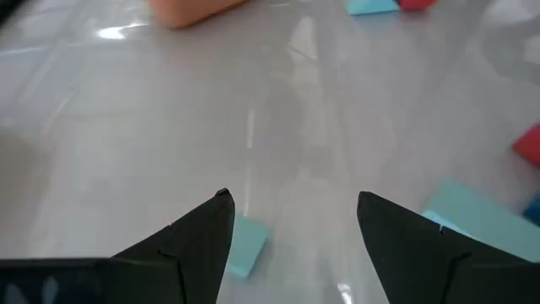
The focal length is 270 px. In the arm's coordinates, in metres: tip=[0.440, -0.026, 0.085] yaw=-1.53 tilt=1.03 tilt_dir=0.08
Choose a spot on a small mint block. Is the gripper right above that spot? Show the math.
Small mint block: at (245, 247)
Going straight down, the gripper lands at: (297, 256)
Offset right in the picture: about -0.029 m
Offset up in the picture: about 0.000 m
Picture right, in the arm's axes = (cos(yaw), sin(yaw)) = (cos(-1.53), sin(-1.53)) = (0.041, -0.999)
Picture up, in the arm's axes = (-sin(yaw), cos(yaw)) = (0.999, 0.041)
Move = offset right * picture right + offset up * picture up = -0.029 * (0.041, -0.999) + 0.000 * (0.999, 0.041) = (-0.001, 0.029) m
Goal = tip + move = (0.440, -0.026) + (-0.001, 0.029) = (0.439, 0.003) m
Length of the move = sqrt((-0.001)^2 + 0.029^2) = 0.029 m
Lined up (within 0.02 m)? 0.029 >= 0.02, so no
